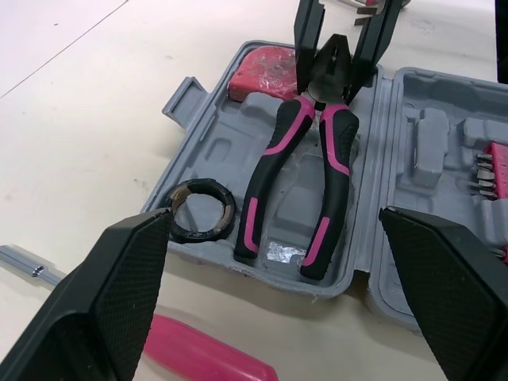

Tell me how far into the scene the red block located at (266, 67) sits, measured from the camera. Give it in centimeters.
24.7
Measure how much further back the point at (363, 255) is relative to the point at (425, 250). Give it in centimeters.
8.9
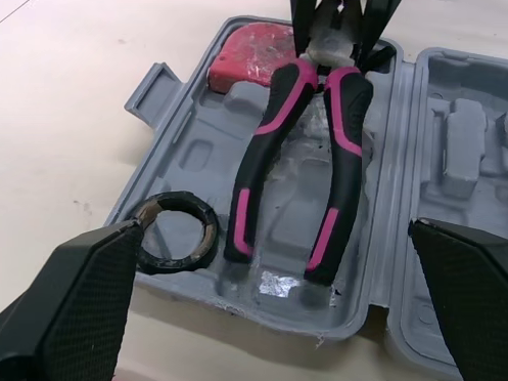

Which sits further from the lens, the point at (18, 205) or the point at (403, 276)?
point at (18, 205)
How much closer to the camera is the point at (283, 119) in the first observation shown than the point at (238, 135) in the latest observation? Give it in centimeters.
5.0
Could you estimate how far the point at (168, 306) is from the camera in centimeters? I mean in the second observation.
18.5
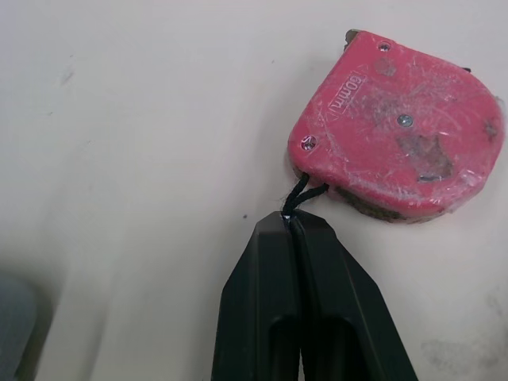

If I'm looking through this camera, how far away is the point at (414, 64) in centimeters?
10.6
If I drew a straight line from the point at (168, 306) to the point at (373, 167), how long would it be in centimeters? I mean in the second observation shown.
12.3
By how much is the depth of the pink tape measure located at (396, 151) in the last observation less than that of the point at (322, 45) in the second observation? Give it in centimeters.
10.6
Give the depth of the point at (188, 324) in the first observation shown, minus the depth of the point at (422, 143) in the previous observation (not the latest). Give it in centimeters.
-4.3
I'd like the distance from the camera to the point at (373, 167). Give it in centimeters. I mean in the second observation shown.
20.7
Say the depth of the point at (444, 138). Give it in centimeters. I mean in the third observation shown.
9.5
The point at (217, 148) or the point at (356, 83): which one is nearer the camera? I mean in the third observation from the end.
point at (356, 83)
